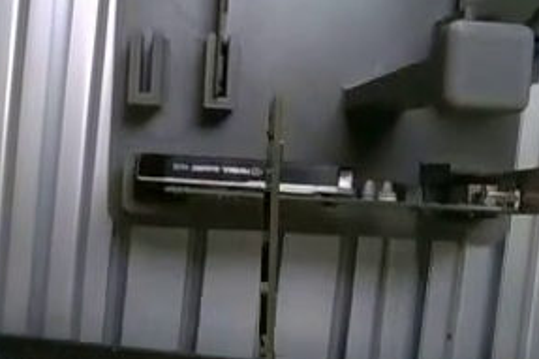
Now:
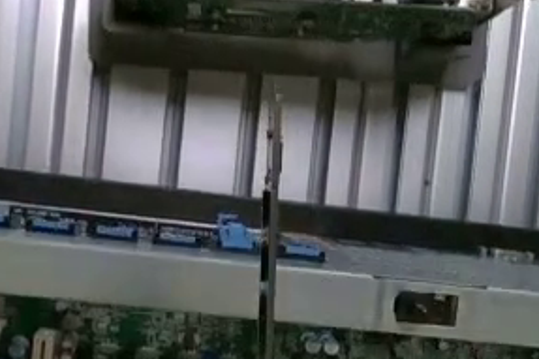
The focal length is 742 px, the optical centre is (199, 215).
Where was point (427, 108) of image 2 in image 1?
[450, 263]
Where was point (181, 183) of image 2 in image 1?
[200, 340]
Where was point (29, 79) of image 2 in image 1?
[48, 239]
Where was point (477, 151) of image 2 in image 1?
[501, 305]
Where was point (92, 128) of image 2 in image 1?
[112, 287]
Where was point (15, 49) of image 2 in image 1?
[35, 209]
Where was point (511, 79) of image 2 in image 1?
[536, 232]
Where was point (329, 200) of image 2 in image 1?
[350, 356]
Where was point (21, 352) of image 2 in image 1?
out of view
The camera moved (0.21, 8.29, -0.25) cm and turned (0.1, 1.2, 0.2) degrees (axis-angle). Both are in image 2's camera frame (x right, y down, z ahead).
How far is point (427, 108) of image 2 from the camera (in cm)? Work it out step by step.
Match in image 1: (450, 263)
Lens distortion: small
With the camera's turn undone = (450, 263) rotated by (-0.1, -1.2, -0.2) degrees = (433, 263)
Parallax in y = 263 - 108 = 155 px
Pixels from centre = 263 - 215 = 48 px
Depth = (focal length * move down - pixels from centre * move ahead) / parallax = (742 * 8.29 - 48 * (-0.25)) / 155 = (6151.18 - (-12)) / 155 = 6163.18 / 155 = 39.8 cm
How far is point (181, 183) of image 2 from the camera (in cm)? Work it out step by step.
Match in image 1: (200, 340)
Lens distortion: small
With the camera's turn undone = (200, 340) rotated by (-0.1, -1.2, -0.2) degrees = (185, 341)
Parallax in y = 341 - 183 = 158 px
Pixels from centre = 341 - 215 = 126 px
Depth = (focal length * move down - pixels from centre * move ahead) / parallax = (742 * 8.29 - 126 * (-0.25)) / 158 = (6151.18 - (-31.5)) / 158 = 6182.68 / 158 = 39.1 cm
